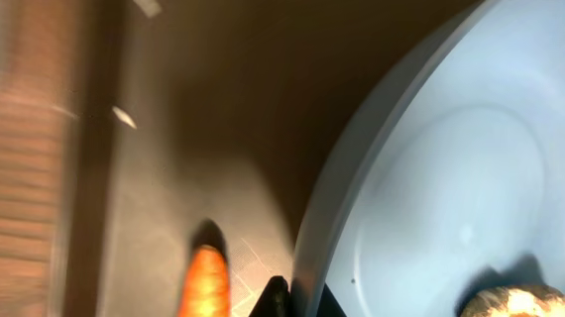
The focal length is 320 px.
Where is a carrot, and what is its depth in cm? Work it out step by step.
Position in the image: (203, 310)
Edges: (181, 299), (229, 306)
Size in pixels = sqrt((229 - 181)^2 + (306 - 299)^2) = 49 px
True size ≈ 1.9 cm
Depth = focal length * true size / size in pixels = 320 * 1.9 / 49 = 12.4 cm
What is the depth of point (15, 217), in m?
0.13
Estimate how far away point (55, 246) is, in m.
0.13
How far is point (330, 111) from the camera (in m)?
0.15
